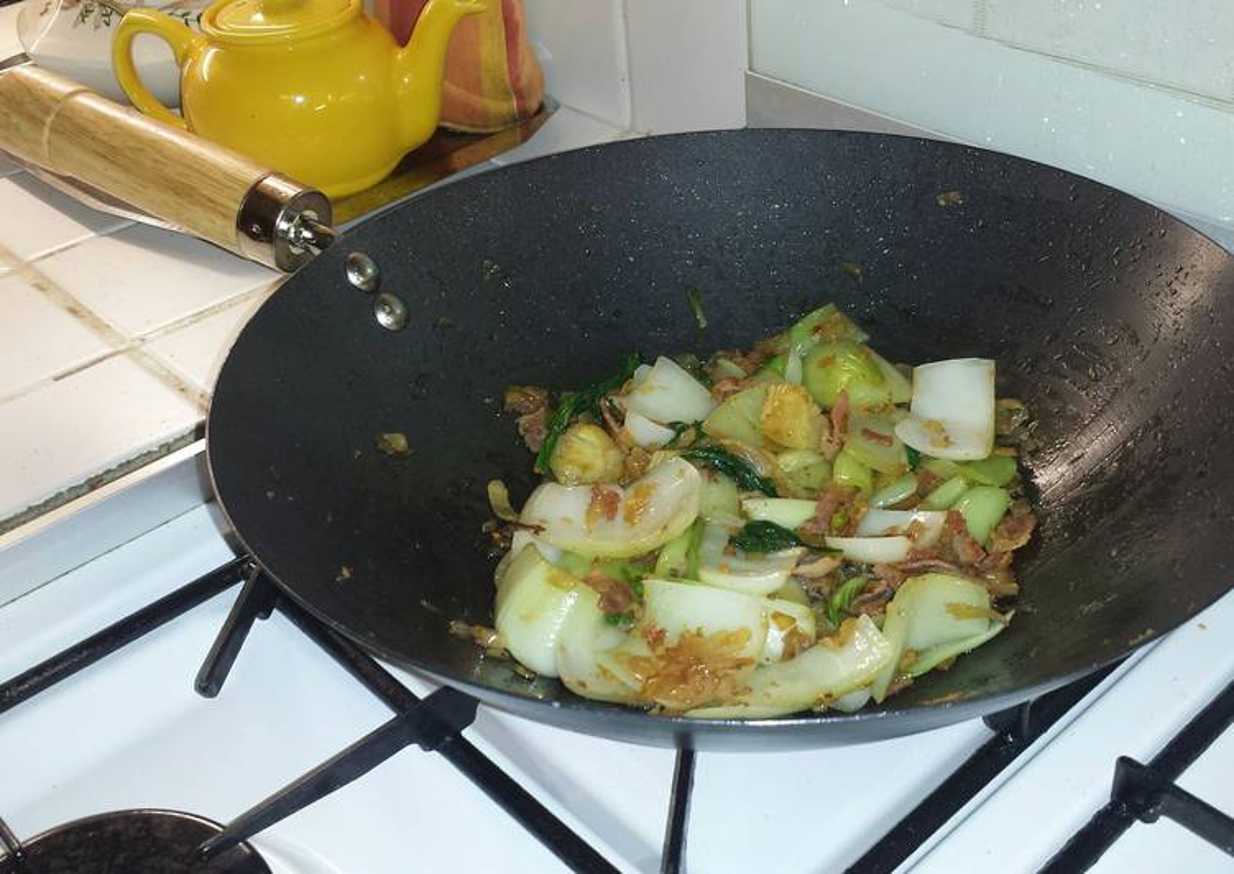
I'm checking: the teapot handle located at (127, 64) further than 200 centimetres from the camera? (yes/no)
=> no
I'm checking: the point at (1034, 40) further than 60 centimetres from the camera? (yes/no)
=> yes
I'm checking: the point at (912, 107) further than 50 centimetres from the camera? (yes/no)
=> yes
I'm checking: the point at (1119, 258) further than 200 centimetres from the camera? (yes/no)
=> no
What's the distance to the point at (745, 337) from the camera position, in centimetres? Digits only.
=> 95.7
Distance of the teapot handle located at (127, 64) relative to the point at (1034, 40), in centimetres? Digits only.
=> 51.4
